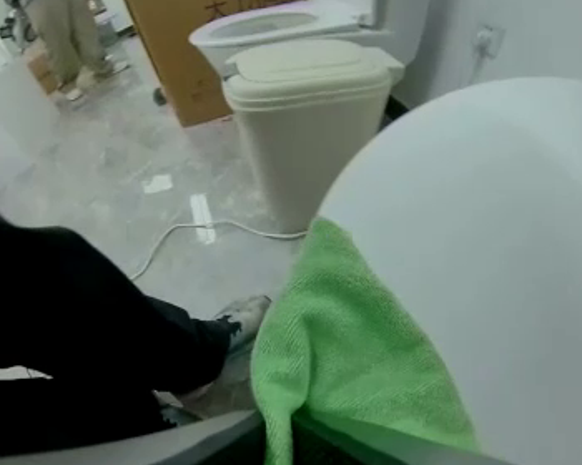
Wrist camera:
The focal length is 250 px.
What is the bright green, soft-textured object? A cloth
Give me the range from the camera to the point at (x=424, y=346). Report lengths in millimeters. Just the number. 101
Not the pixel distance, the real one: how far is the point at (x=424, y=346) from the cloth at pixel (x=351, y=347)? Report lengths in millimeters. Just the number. 35
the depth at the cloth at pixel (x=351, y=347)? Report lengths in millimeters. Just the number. 103
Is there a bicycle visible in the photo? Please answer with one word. No
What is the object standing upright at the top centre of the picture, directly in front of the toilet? It is a pale trash bin with a lid.
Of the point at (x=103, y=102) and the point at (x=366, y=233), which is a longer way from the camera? point at (x=103, y=102)
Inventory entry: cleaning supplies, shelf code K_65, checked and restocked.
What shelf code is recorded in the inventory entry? K_65
